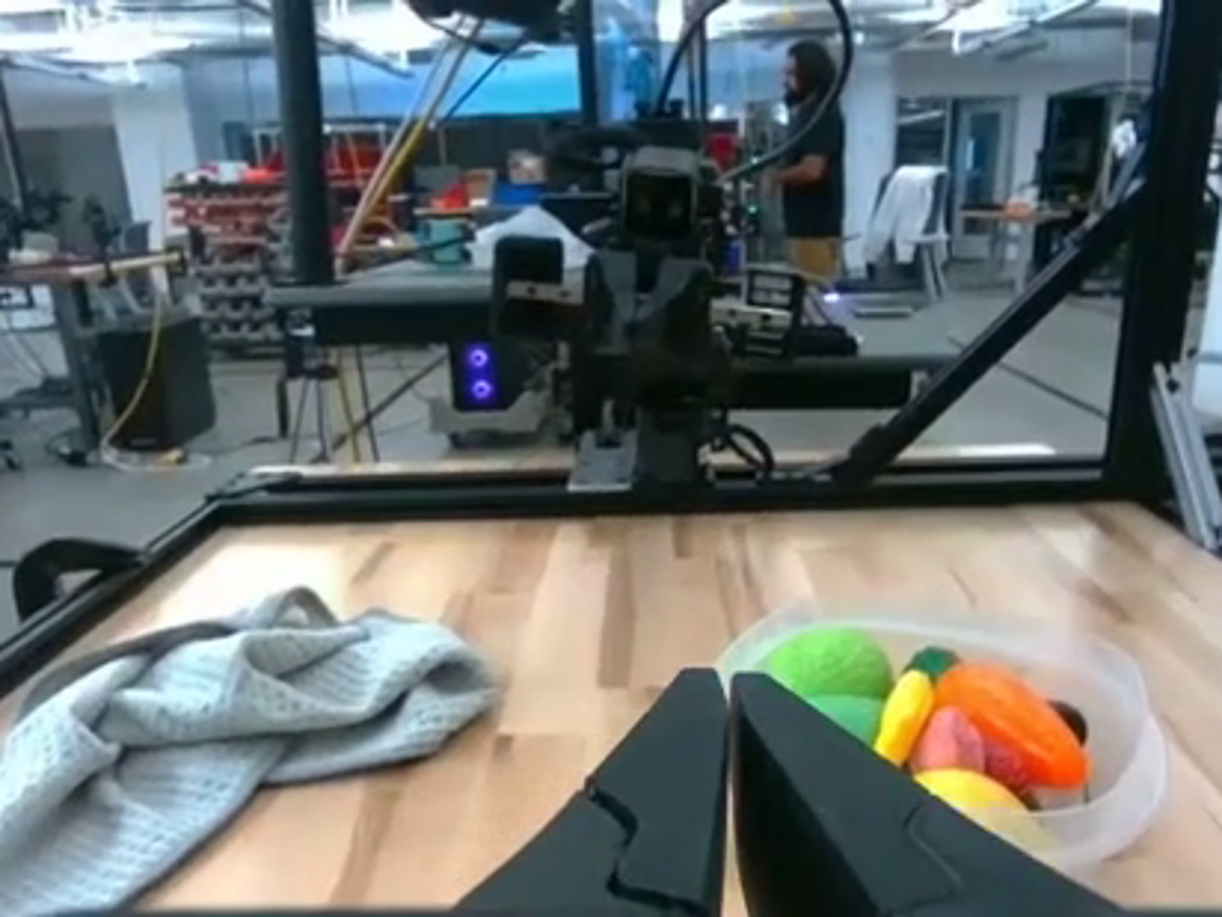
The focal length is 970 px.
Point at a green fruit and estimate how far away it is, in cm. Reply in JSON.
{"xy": [829, 663], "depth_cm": 42.0}
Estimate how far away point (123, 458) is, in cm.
351.7
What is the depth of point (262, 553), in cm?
69.4
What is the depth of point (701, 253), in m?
0.57
